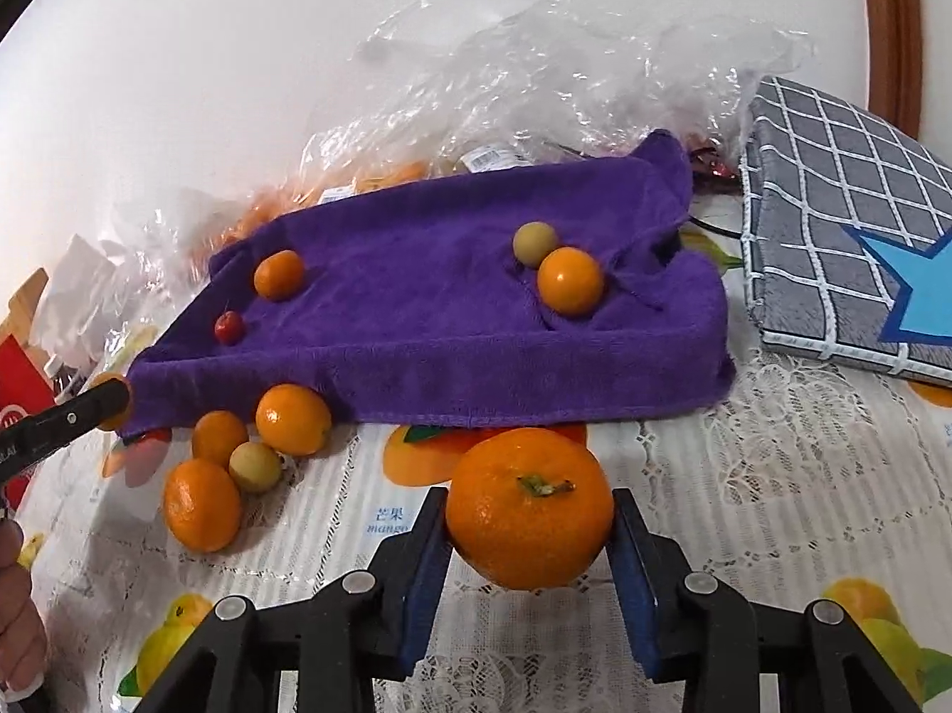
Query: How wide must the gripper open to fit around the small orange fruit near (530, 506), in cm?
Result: 4.0 cm.
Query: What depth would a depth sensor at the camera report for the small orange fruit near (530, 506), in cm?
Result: 9.6 cm.
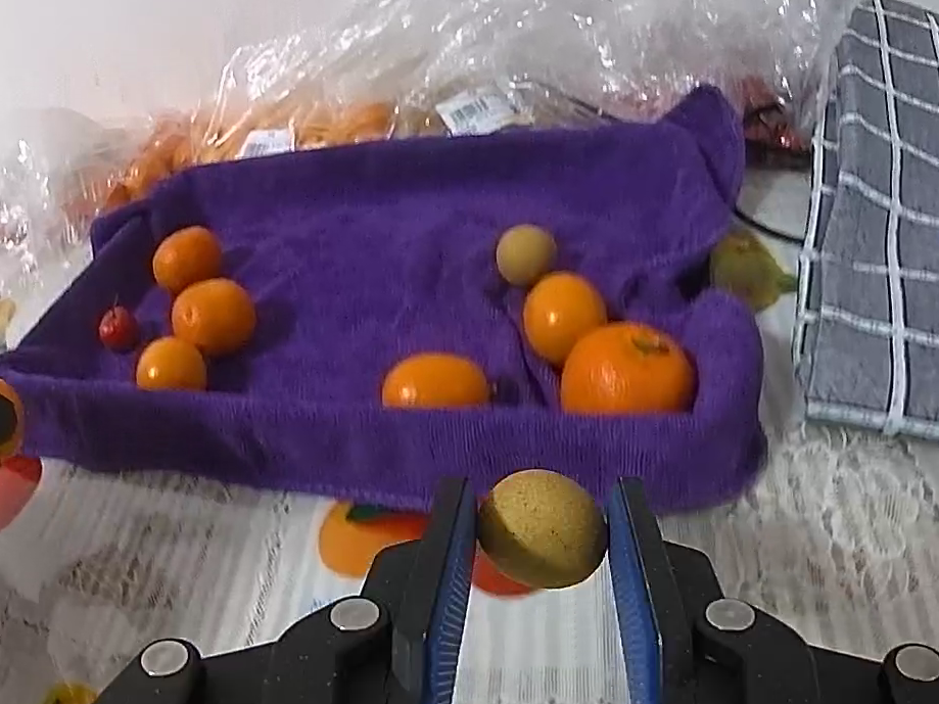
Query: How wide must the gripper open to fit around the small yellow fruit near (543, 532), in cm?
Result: 2.4 cm.
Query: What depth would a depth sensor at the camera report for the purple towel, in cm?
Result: 31.7 cm.
